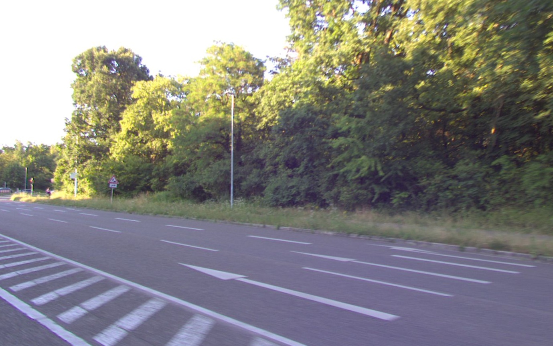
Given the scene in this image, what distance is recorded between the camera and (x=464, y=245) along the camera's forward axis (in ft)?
39.5

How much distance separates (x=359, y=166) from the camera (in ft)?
68.4

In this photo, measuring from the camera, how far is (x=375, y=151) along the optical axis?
1972cm

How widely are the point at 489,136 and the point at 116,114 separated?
47.2 m

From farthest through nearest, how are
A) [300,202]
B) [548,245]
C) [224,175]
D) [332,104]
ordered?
1. [224,175]
2. [300,202]
3. [332,104]
4. [548,245]

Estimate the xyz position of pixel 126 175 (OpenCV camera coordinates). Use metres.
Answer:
(-17.49, 0.26, 47.48)

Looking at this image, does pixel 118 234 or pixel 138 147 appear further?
pixel 138 147

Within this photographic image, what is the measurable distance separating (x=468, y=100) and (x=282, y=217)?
12.9 metres

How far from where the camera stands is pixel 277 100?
29.3 meters

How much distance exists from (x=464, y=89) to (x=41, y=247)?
55.5 feet

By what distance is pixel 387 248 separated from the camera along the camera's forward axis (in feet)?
40.6

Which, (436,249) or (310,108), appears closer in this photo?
(436,249)

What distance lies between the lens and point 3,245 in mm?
10402

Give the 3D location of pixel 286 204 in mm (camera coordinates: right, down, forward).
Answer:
(669, 2015, 26021)

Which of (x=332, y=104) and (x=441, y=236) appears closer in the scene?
(x=441, y=236)

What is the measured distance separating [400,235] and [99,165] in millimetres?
49268

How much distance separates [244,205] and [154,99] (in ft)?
103

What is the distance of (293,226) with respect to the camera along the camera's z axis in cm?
1806

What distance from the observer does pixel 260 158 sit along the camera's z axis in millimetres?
31525

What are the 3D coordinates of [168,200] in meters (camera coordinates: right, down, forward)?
(-9.93, 2.52, 37.32)

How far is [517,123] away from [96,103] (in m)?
49.0

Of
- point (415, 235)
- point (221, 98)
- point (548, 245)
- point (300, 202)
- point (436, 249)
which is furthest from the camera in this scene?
point (221, 98)

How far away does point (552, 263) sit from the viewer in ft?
32.9
